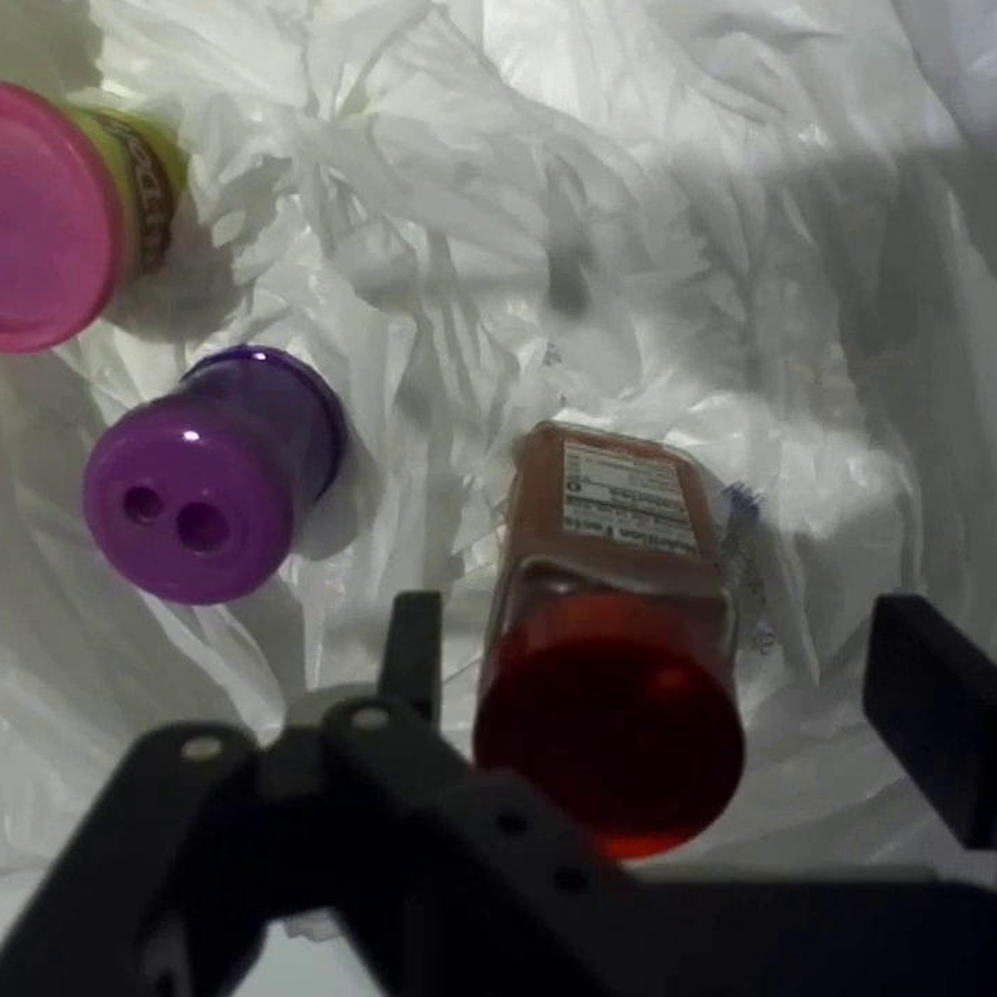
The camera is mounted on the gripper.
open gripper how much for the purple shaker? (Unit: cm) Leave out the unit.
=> 4.1
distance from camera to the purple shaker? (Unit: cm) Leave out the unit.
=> 20.3
